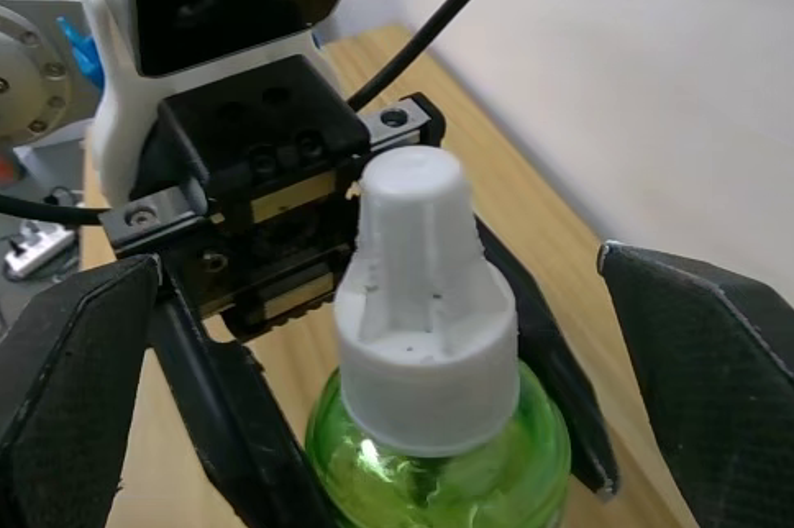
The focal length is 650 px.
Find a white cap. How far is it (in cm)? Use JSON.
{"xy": [424, 309], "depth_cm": 9.2}
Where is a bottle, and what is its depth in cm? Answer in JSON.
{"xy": [438, 440], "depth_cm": 9.9}
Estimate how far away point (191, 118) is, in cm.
13.2
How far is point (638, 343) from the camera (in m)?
0.091
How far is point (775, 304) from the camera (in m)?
0.073
